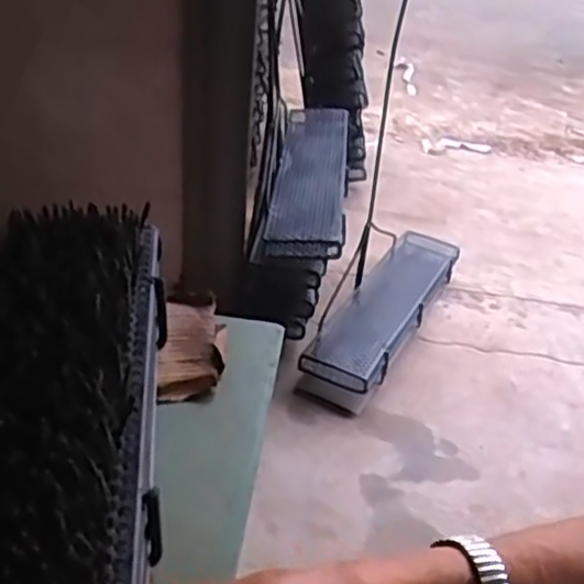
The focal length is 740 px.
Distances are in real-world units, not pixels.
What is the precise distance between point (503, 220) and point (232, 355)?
6.066ft

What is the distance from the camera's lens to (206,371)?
64.4 cm

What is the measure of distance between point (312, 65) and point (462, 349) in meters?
1.139

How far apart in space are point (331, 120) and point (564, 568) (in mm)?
1726

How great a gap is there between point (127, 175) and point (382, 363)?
0.638 meters

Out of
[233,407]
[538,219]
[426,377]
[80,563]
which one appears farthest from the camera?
[538,219]

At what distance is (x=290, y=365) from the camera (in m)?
1.583

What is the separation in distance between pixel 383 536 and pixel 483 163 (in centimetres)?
186.0

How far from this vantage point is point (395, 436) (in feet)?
4.708

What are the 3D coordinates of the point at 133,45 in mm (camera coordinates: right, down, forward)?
(-299, -466, 1401)

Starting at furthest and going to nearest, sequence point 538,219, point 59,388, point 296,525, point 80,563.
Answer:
1. point 538,219
2. point 296,525
3. point 59,388
4. point 80,563

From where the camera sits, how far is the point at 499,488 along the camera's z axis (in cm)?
138.6

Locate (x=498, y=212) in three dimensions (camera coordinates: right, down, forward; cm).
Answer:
(67.6, -25.9, 238.5)

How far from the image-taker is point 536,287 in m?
1.962

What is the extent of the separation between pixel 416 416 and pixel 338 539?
13.38 inches

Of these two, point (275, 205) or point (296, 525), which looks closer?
point (296, 525)

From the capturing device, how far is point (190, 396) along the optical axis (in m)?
0.628

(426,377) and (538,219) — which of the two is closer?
(426,377)

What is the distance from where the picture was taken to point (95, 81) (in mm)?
1497

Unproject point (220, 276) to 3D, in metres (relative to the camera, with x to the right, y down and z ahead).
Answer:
(-0.149, -0.032, 1.547)

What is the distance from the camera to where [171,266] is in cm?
154.2

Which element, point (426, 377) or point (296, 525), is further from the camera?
point (426, 377)

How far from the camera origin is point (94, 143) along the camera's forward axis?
1544 millimetres
